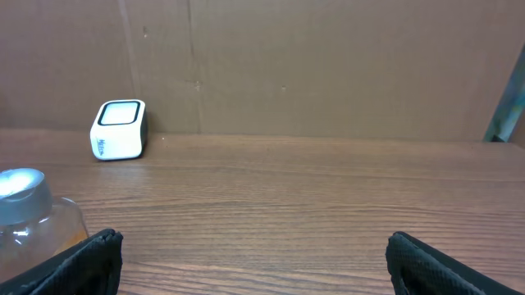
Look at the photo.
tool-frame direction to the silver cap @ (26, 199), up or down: down
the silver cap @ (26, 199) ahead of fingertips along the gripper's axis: 6.4 centimetres
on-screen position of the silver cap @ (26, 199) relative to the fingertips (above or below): above
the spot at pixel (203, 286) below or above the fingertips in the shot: below
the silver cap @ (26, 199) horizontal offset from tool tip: left by 14.7 centimetres
